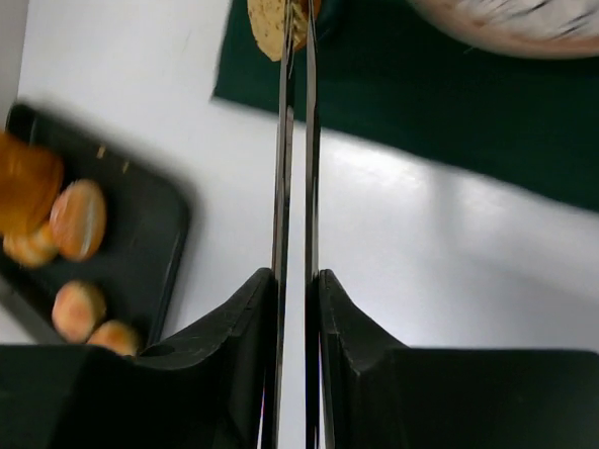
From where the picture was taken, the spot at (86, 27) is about 44.8 cm away.
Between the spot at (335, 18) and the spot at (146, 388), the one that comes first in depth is the spot at (146, 388).
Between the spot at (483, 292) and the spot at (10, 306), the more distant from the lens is the spot at (10, 306).
